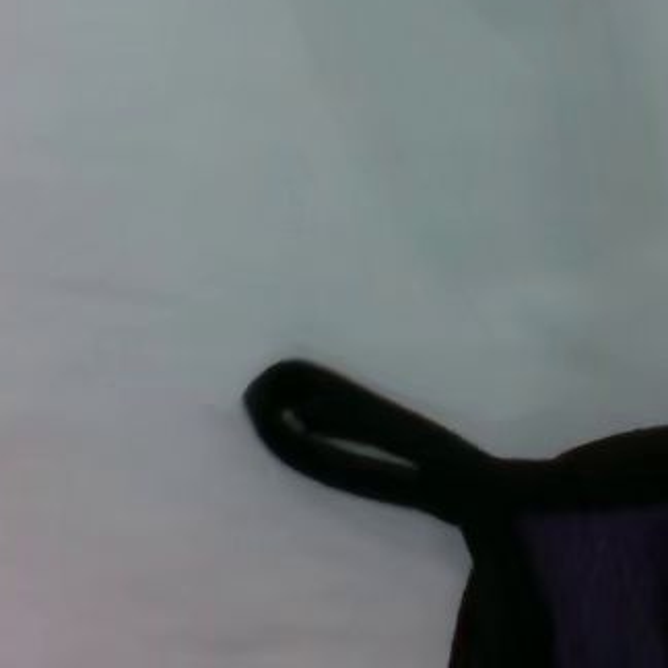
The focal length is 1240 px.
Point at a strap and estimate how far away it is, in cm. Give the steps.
Pixel: (355, 421)
Edge pixels: (338, 487), (383, 398)
Size in pixels = √((383 - 338)² + (487 - 398)²) = 100 px
Actual size ≈ 1.6 cm
Distance = focal length × actual size / size in pixels = 1240 × 1.6 / 100 = 19.8 cm
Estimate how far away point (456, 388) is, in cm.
21.6
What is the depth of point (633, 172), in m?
0.24
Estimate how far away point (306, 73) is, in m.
0.24
